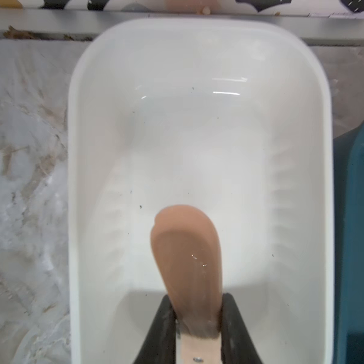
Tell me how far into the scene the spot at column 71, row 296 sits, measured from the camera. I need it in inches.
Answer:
5.1
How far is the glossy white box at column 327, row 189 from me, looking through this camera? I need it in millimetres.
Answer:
117
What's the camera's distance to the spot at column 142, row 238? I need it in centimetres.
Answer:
18.5
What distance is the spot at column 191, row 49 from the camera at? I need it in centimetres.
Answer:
14.5
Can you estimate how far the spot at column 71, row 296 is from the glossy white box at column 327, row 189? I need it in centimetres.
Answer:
16.8
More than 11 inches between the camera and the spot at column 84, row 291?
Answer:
No.
